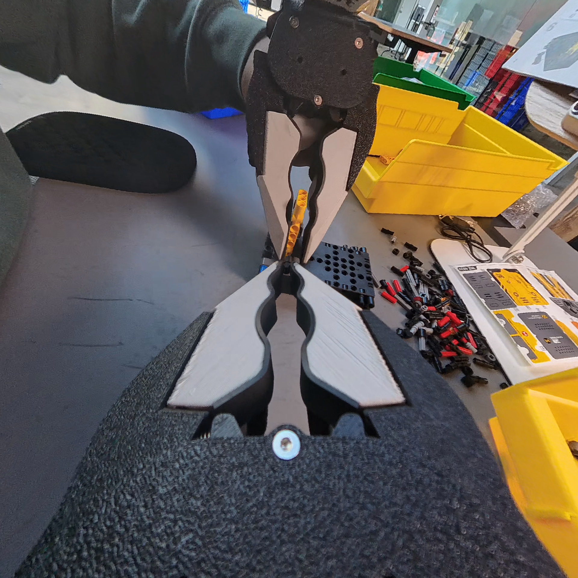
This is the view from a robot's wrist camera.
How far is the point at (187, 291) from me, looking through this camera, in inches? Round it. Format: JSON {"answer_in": 8}
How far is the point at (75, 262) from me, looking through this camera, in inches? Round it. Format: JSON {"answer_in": 8}
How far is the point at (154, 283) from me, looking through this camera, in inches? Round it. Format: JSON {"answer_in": 8}
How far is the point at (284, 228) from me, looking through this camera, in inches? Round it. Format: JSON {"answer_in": 7}
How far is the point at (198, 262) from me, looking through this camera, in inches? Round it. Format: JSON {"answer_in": 9}
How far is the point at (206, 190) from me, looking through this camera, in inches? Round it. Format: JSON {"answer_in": 12}
